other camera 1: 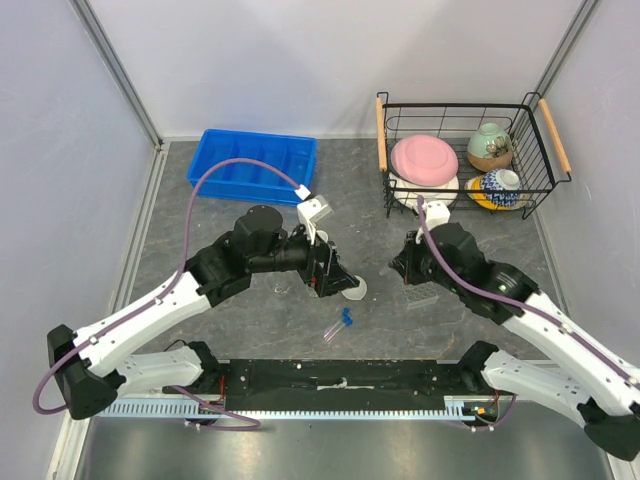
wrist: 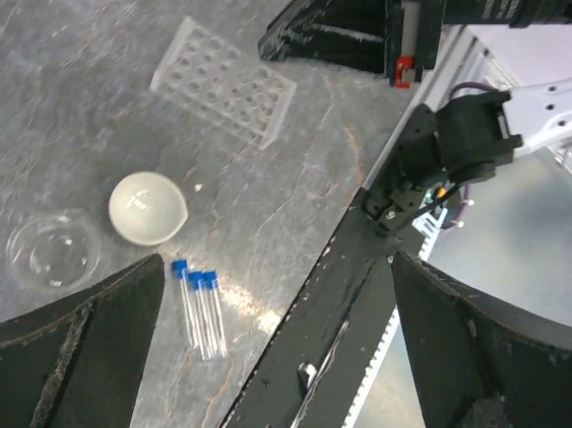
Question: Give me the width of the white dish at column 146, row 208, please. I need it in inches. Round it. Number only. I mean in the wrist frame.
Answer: 3

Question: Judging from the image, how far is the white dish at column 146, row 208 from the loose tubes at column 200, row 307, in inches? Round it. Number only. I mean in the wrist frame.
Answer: 4

